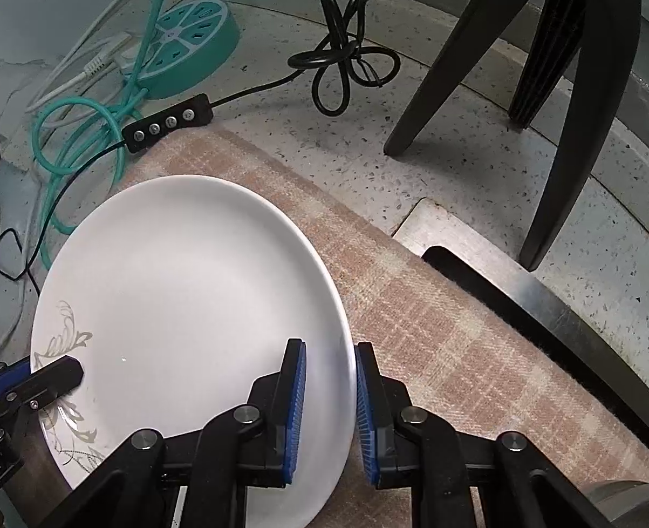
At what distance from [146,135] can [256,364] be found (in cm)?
17.8

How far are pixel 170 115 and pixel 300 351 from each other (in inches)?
7.23

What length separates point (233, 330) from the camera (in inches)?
5.67

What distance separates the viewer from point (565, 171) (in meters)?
0.100

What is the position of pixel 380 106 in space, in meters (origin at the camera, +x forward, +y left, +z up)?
(0.207, -0.038, 0.107)

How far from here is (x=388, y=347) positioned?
5.60 inches

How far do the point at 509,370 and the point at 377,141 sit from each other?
0.506 feet

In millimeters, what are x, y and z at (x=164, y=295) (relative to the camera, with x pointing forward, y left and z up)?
(153, 80, -16)

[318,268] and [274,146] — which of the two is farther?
[274,146]

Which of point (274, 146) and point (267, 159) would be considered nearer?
point (267, 159)

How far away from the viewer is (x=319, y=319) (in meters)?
0.129

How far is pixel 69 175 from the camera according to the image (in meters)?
0.242

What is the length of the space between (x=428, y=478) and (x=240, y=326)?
107 millimetres

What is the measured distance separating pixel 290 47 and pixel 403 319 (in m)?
0.233

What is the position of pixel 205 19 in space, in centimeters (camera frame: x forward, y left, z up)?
(22.5, 10.7, 22.0)

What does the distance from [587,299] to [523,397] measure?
0.086 m

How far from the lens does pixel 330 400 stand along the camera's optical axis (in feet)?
0.383

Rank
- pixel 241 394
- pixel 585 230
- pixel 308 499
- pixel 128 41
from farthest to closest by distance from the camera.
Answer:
1. pixel 128 41
2. pixel 585 230
3. pixel 241 394
4. pixel 308 499

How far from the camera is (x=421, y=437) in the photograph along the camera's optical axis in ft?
0.228

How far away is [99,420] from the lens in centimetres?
13.5

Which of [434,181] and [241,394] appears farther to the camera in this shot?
[434,181]

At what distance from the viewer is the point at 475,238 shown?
0.577 ft

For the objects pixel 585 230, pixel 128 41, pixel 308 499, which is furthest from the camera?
pixel 128 41
